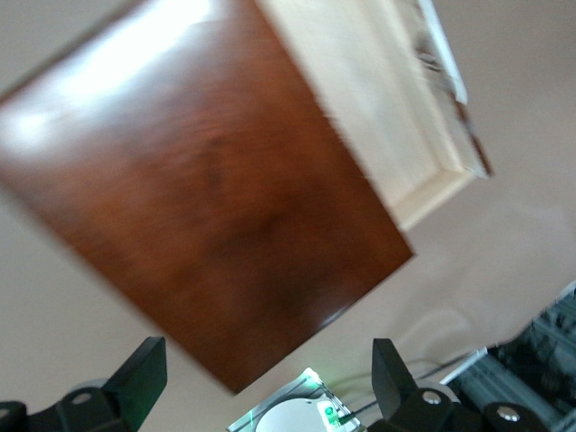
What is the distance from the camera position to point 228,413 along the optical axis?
644 millimetres

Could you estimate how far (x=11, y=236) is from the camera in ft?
1.572

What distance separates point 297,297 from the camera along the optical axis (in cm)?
37.1

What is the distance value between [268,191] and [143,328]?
1.223 feet

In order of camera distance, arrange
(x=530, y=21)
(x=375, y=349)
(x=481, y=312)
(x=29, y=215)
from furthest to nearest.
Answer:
(x=481, y=312) > (x=530, y=21) > (x=29, y=215) > (x=375, y=349)

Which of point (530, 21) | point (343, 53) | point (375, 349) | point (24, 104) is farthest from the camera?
point (530, 21)

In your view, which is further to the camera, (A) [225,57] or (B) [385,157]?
(B) [385,157]

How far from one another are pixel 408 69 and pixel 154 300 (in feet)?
1.535

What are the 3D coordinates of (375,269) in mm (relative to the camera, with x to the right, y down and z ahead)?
(96, 58, 386)

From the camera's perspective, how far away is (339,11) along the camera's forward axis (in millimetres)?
498

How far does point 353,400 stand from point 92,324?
0.514 metres

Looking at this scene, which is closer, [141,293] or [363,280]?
[141,293]

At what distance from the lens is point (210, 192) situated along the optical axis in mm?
319

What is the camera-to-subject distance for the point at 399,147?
1.904ft

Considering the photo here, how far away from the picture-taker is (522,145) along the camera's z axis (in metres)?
0.631

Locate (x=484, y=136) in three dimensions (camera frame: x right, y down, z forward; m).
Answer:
(0.345, -0.139, 0.609)

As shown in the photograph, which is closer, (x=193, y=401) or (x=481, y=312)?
(x=193, y=401)

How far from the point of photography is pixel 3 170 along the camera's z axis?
276 millimetres

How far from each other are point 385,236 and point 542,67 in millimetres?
484

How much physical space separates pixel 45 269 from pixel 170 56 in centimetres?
39.1

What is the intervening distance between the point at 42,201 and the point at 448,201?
0.598 m

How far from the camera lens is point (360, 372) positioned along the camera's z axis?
69.5 centimetres

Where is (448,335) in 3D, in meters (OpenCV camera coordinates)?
(0.334, 0.248, 0.722)
